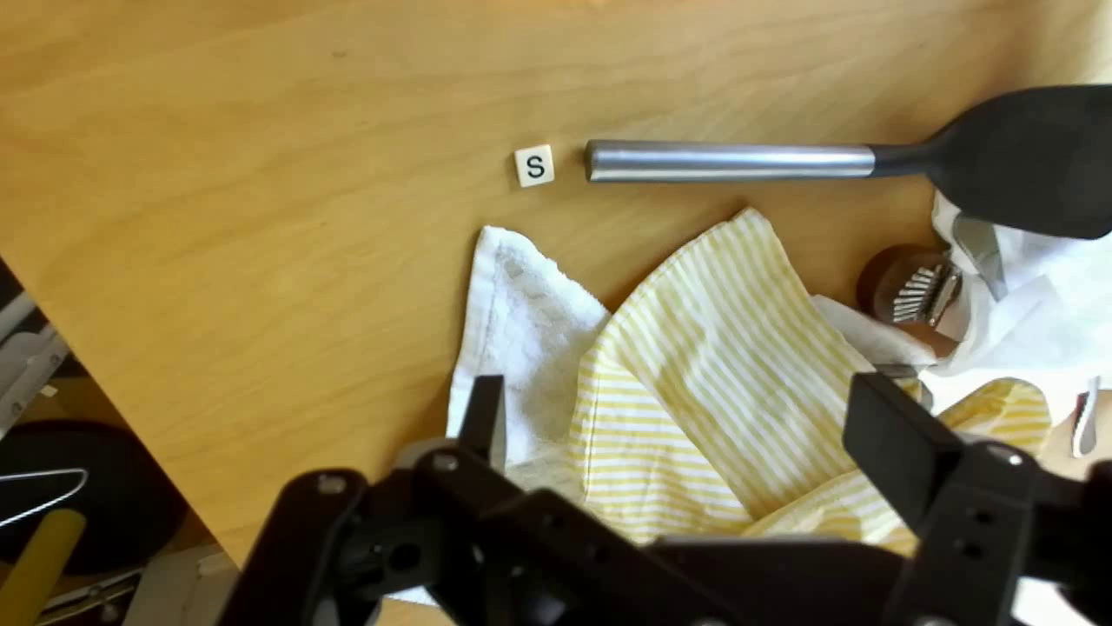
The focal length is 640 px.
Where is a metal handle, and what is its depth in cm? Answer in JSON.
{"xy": [623, 162], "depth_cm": 31.8}
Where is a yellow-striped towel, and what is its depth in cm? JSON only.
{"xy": [719, 366], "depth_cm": 38.6}
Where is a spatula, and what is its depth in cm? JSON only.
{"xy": [1017, 159], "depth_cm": 37.7}
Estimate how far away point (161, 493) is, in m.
1.204
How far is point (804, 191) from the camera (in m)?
0.377
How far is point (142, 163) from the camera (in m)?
0.282
